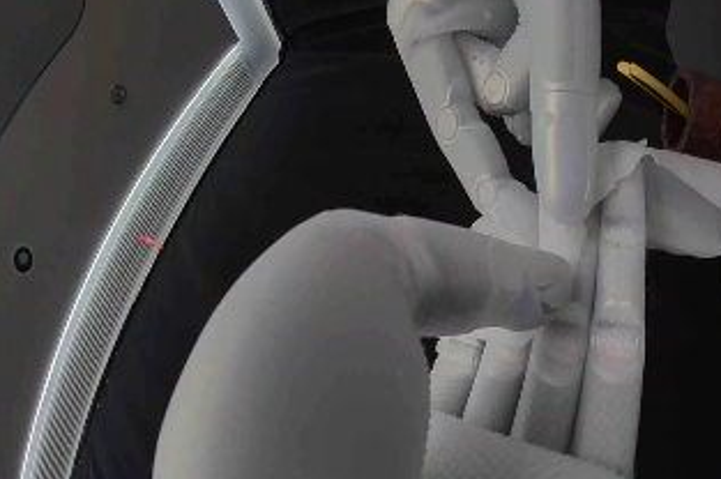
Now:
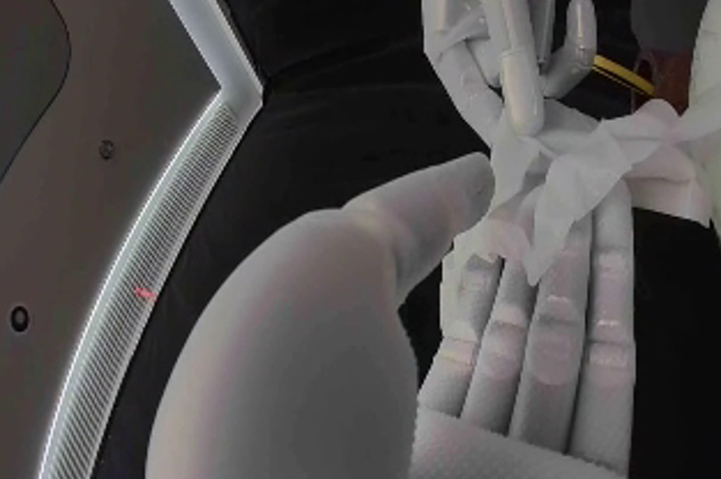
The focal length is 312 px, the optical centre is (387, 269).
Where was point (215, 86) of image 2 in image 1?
[233, 38]
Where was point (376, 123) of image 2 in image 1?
[394, 93]
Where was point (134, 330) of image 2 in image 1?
[137, 277]
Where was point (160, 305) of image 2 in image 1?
[164, 253]
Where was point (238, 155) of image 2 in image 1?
[252, 110]
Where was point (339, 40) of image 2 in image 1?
[363, 4]
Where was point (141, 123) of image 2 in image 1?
[155, 70]
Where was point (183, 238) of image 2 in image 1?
[191, 188]
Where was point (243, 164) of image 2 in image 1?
[256, 120]
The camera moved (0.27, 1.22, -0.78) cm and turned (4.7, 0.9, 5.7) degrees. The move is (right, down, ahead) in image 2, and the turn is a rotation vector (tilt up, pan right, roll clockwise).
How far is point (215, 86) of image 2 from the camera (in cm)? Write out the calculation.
Match in image 1: (233, 38)
Lens distortion: too large to triangulate
Depth by eye ≈ 124.2 cm
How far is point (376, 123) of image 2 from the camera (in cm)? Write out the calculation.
Match in image 1: (394, 93)
Lens distortion: too large to triangulate
Depth by eye ≈ 102.1 cm
